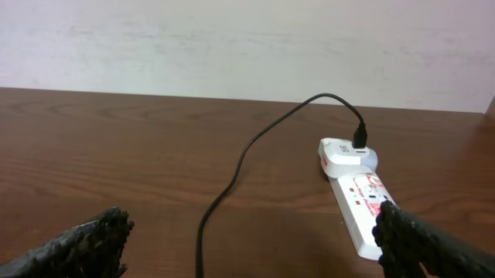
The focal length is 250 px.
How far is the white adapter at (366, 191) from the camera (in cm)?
32.8
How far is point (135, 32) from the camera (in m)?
0.551
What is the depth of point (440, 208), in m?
0.331
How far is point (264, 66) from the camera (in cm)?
58.2
